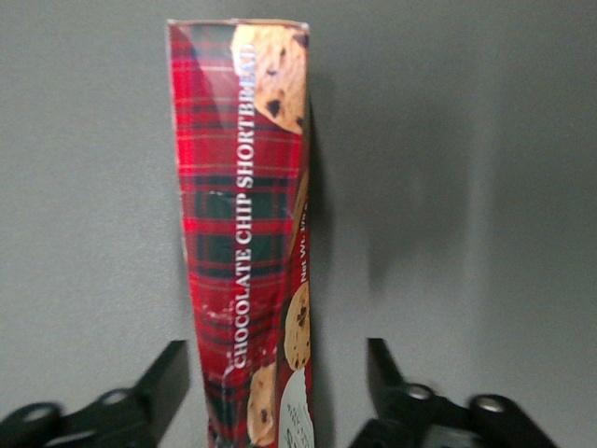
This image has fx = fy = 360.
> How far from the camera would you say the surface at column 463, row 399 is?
0.213 metres
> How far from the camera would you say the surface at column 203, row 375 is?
0.111 metres
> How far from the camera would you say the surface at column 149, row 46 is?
0.174 metres
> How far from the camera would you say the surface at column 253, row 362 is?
0.111 metres
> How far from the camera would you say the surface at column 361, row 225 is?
0.194 metres
